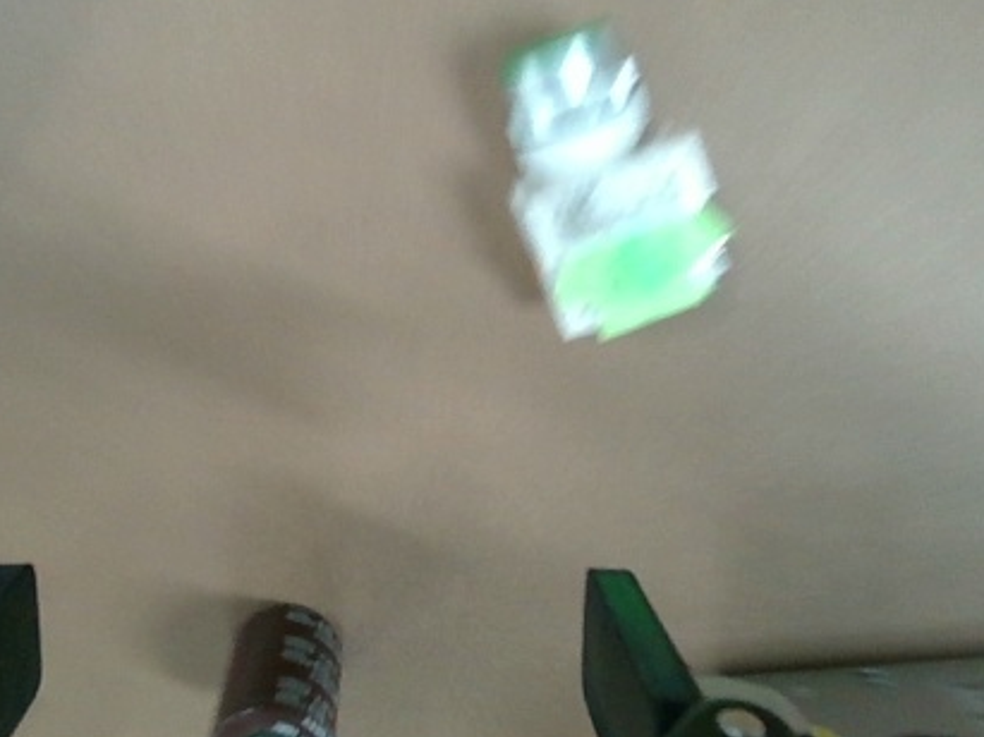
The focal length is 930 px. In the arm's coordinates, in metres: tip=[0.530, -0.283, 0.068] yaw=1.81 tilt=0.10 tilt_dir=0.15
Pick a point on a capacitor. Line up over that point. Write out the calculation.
Capacitor: at (281, 709)
Where the gripper would land: (331, 456)
Offset right in the image: about -0.012 m
Offset up in the image: about -0.049 m
Image right, in the arm's axes = (cos(yaw), sin(yaw)) = (cos(1.81), sin(1.81)) = (-0.237, 0.972)
Image up, in the arm's axes = (-sin(yaw), cos(yaw)) = (-0.972, -0.237)
Move = offset right * image right + offset up * image up = -0.012 * (-0.237, 0.972) + (-0.049) * (-0.972, -0.237) = (0.050, 0.000) m
Goal = tip + move = (0.530, -0.283) + (0.050, 0.000) = (0.580, -0.283) m
Distance to move = sqrt(0.050^2 + 0.000^2) = 0.050 m
Lined up already (within 0.02 m)? 0.050 >= 0.02, so no
